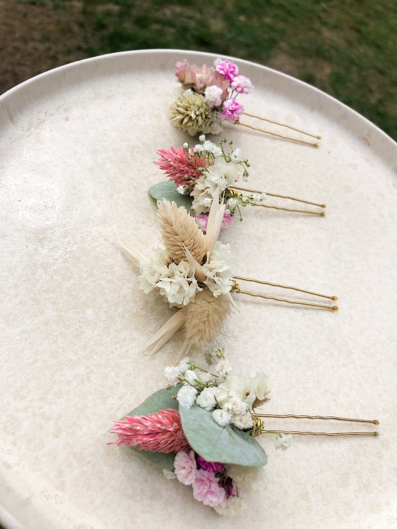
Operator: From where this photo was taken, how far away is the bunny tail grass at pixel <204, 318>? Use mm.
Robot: 266
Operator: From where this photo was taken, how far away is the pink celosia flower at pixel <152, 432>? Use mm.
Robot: 233
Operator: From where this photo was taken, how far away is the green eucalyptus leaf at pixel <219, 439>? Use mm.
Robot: 231
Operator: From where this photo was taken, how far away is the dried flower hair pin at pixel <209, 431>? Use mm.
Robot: 232
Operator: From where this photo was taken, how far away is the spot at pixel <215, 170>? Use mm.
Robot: 298
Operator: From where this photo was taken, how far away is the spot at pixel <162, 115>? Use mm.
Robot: 350
